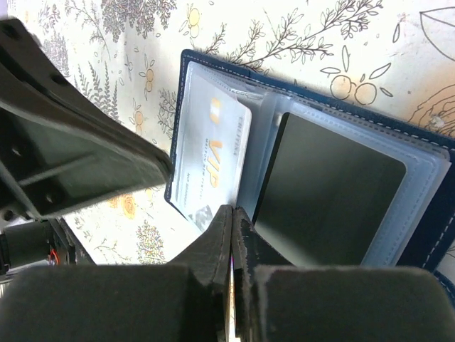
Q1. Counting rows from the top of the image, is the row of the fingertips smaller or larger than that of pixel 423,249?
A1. Smaller.

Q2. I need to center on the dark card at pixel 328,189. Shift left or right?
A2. Right.

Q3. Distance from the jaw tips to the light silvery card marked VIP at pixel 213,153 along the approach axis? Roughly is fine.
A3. 2 cm.

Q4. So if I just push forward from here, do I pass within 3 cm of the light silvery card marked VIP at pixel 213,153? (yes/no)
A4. Yes.

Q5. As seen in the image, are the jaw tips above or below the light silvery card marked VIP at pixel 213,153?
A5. Below.

